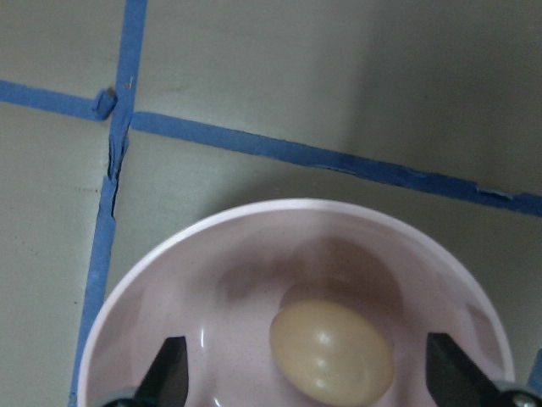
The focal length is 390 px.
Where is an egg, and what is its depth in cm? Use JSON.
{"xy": [331, 351], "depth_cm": 16.9}
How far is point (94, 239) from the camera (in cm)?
19.7
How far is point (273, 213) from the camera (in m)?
0.16
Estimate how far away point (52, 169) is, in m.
0.19
